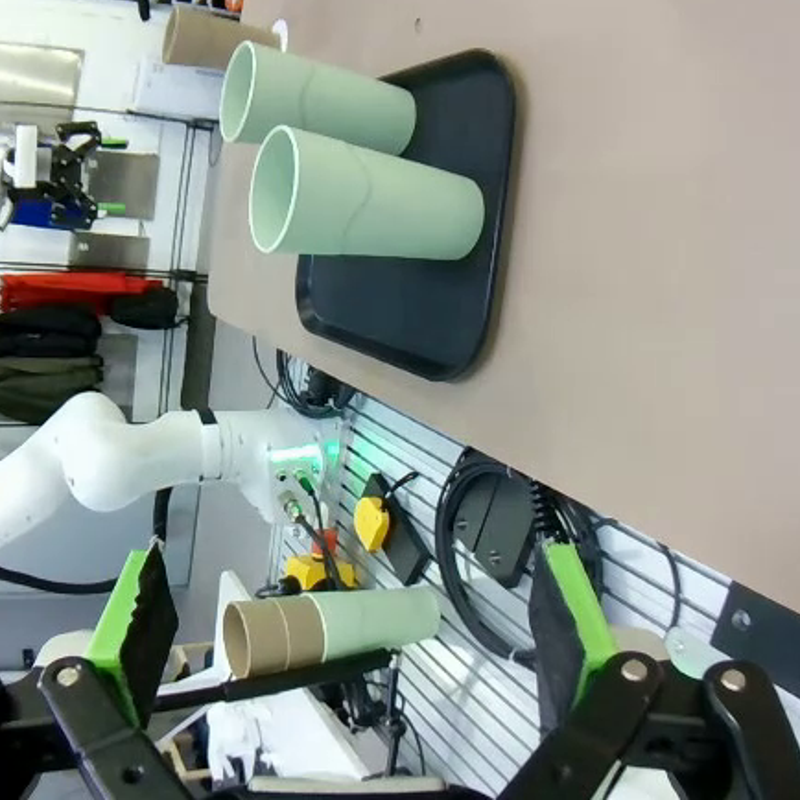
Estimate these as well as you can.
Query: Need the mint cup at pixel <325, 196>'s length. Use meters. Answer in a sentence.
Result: Measured along its longest side, the mint cup at pixel <325, 196> is about 0.172 meters.
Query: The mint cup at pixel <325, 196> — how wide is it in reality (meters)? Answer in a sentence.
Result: The breadth of the mint cup at pixel <325, 196> is about 0.072 meters.
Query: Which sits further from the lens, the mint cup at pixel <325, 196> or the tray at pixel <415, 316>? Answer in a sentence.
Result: Between the tray at pixel <415, 316> and the mint cup at pixel <325, 196>, the more distant from the lens is the tray.
